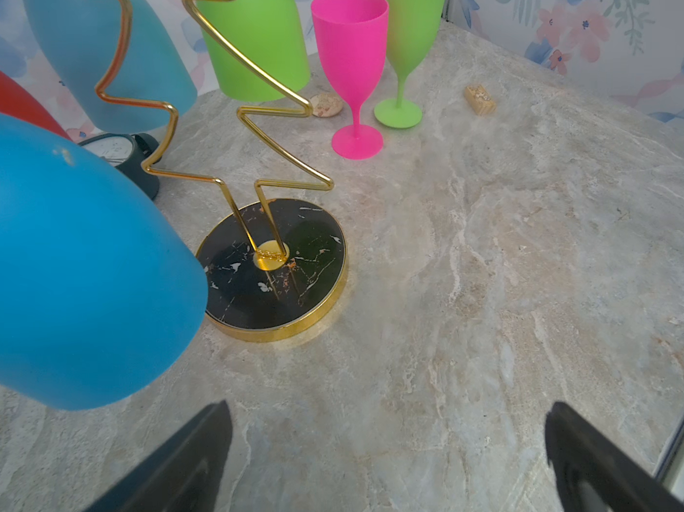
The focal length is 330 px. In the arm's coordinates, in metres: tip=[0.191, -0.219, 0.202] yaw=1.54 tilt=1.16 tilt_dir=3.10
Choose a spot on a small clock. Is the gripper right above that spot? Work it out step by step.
Small clock: at (122, 150)
Spot straight below the gripper: (380, 487)
Offset right in the picture ≈ -0.301 m
Offset up in the picture ≈ 0.300 m
Picture right, in the arm's axes = (cos(yaw), sin(yaw)) = (cos(1.54), sin(1.54)) = (0.031, 1.000)
Picture up, in the arm's axes = (-sin(yaw), cos(yaw)) = (-1.000, 0.031)
Move = offset right * picture right + offset up * picture up = -0.301 * (0.031, 1.000) + 0.300 * (-1.000, 0.031) = (-0.309, -0.292) m
New position = tip + move = (0.191, -0.219) + (-0.309, -0.292) = (-0.118, -0.511) m
Length of the move = sqrt((-0.309)^2 + (-0.292)^2) = 0.425 m
Lined up (within 0.02 m)? 0.425 >= 0.02, so no
